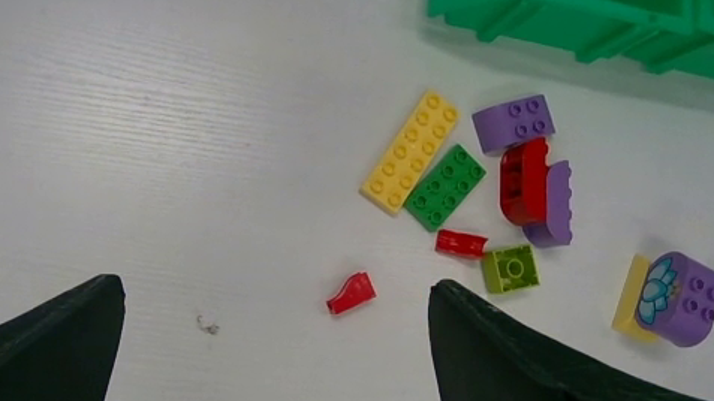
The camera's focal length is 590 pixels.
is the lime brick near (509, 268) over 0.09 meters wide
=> No.
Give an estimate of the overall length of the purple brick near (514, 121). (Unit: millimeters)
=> 57 millimeters.
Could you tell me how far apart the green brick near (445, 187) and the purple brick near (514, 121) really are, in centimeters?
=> 7.3 centimeters.
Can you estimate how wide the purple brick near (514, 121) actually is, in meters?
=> 0.031 meters.
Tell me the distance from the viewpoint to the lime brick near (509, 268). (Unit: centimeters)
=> 43.2 centimeters.
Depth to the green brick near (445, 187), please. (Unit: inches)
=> 16.9 inches.
